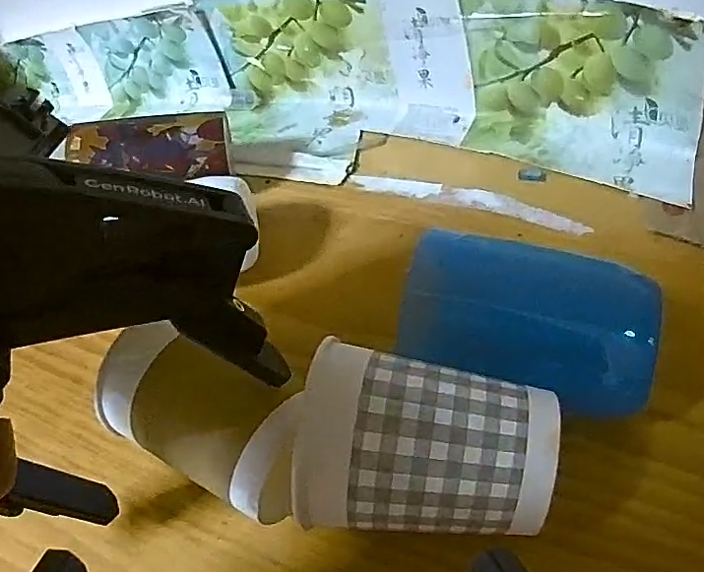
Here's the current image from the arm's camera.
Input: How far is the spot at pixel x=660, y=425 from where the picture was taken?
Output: Estimated at 22.8 centimetres.
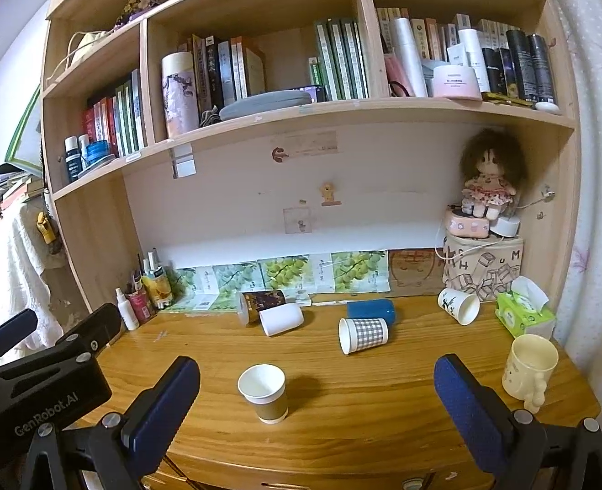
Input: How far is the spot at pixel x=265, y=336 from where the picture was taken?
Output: Estimated at 60.7 centimetres.
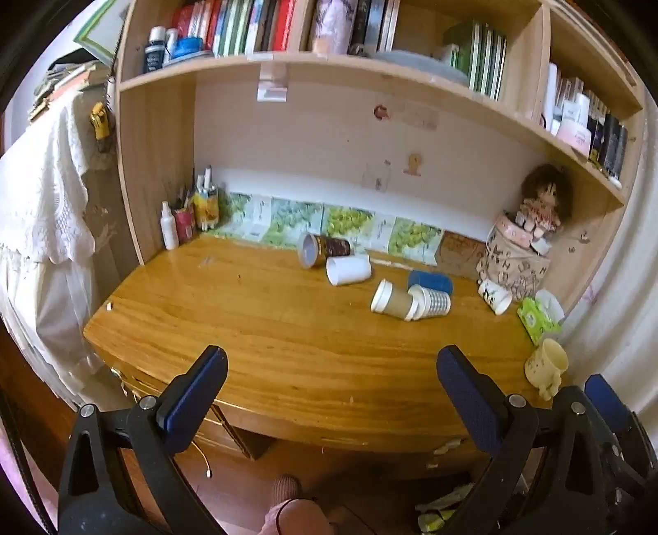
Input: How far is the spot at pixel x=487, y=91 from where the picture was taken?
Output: Estimated at 32.5 centimetres.
